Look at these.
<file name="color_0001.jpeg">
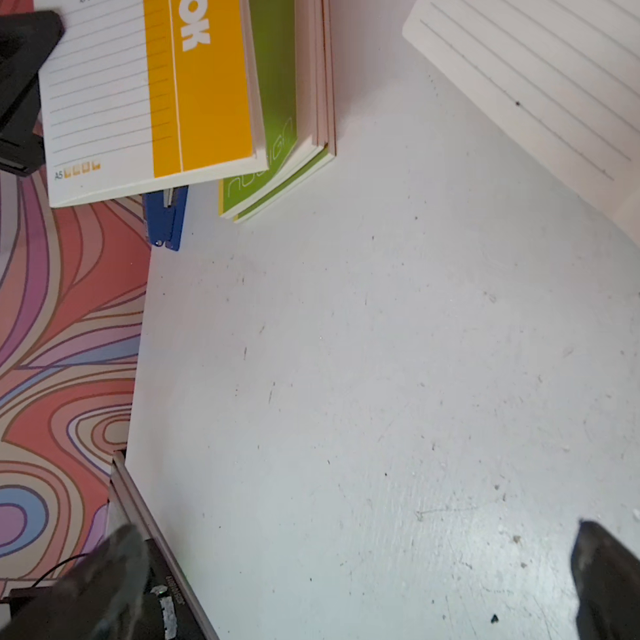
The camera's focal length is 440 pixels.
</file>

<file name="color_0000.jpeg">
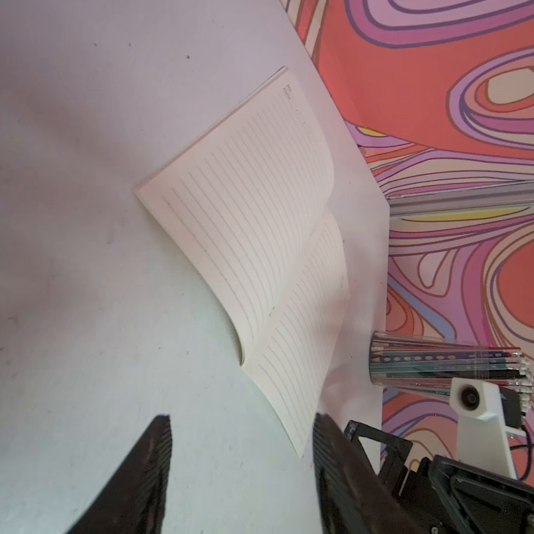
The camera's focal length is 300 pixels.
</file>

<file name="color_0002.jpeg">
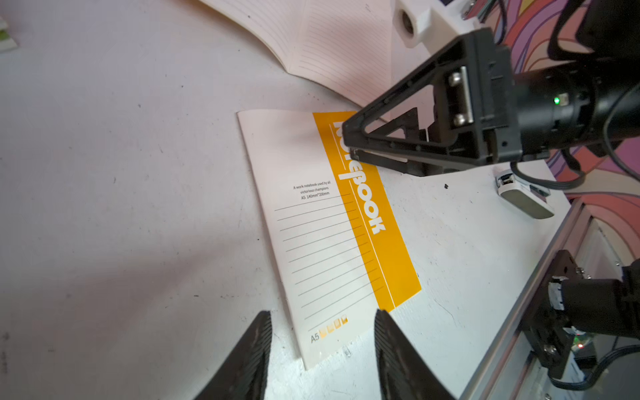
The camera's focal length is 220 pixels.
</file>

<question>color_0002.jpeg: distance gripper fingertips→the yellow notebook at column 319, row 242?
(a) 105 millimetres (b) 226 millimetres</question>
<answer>(a)</answer>
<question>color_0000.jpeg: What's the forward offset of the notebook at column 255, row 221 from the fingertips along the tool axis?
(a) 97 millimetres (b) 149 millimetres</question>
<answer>(b)</answer>
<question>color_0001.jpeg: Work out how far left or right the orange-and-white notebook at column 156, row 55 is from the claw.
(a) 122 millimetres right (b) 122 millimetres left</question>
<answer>(b)</answer>
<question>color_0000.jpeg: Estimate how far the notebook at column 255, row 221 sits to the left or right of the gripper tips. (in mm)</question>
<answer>11 millimetres right</answer>
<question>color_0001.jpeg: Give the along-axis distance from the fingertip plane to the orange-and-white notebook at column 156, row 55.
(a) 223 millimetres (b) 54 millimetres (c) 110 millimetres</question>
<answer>(a)</answer>
